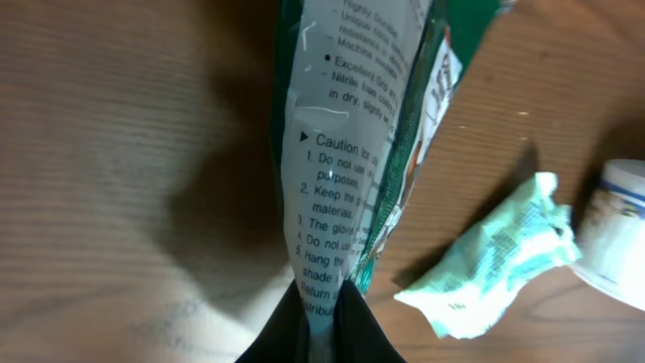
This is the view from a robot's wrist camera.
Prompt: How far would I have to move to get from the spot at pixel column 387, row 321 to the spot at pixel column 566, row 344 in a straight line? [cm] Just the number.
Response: 23.5

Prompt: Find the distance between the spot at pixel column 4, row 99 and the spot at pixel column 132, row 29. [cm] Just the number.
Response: 6.1

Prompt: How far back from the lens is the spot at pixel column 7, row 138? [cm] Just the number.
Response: 14.2

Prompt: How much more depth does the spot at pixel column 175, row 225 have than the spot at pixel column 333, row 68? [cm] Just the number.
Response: 10.2

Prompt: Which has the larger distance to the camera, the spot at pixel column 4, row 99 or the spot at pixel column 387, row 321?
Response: spot at pixel column 387, row 321

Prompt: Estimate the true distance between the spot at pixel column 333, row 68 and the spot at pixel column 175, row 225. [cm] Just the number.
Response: 14.1

